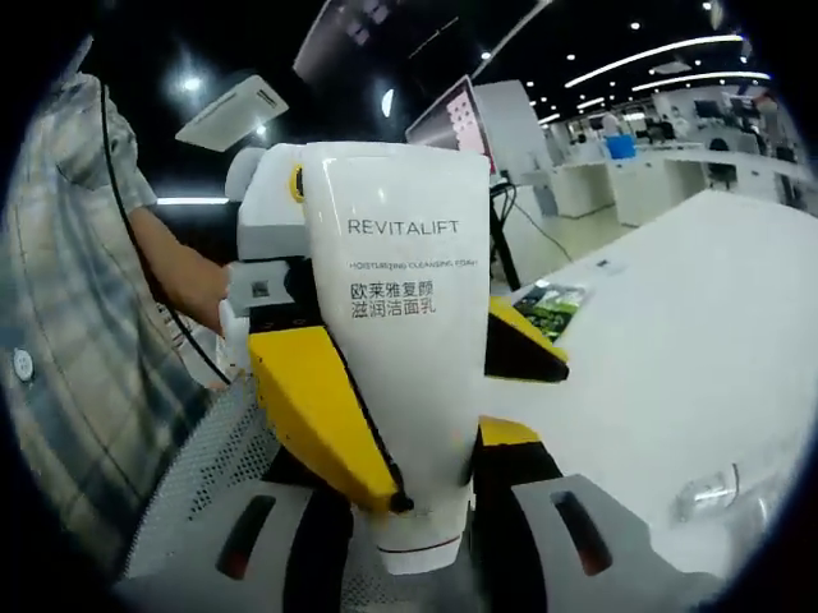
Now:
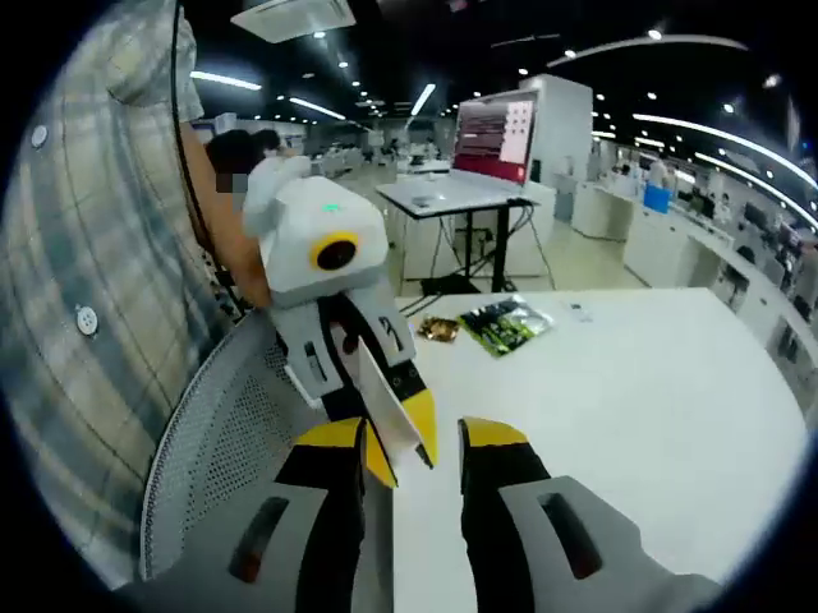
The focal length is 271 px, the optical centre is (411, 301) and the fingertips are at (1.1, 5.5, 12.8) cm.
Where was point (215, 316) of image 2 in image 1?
[187, 387]
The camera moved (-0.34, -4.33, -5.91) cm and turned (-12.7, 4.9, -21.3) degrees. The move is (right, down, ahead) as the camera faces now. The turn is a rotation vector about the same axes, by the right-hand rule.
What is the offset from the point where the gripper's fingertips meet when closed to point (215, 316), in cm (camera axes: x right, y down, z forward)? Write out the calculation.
In image 1: (187, 387)
Lens distortion: significant, but it mostly cancels in the depth
Without the rotation = (187, 387) rotated by (12.7, -4.9, 21.3) degrees = (142, 234)
Parallax in y = 234 − 316 = -82 px
Pixels from centre = 234 − 301 = -67 px
Depth = (focal length × move down − pixels from centre × move ahead) / parallax = (271 × (-4.33) − (-67) × (-5.91)) / (-82) = (-1173.43 − 395.97) / (-82) = -1569.4 / (-82) = 19.1 cm
Right of the camera ≈ -17.1 cm
Down from the camera ≈ 1.3 cm
Offset = (right, down, depth) − fingertips = (-17.1, 1.3, 19.1) − (1.1, 5.5, 12.8) = (-18.2, -4.2, 6.3) cm
Between the fingers? no
